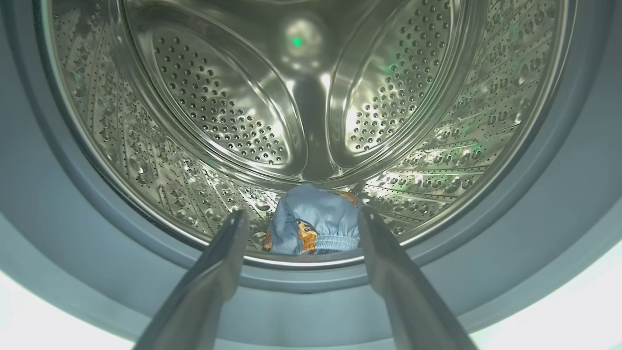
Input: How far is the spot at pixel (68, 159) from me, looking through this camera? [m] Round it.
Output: roughly 0.15 m
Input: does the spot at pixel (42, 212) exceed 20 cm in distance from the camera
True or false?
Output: false
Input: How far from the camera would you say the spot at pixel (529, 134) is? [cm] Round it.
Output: roughly 17 cm
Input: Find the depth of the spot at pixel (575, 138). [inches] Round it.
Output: roughly 6 in
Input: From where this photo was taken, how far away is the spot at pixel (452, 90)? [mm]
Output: roughly 416 mm
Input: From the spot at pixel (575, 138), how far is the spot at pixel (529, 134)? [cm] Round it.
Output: roughly 3 cm
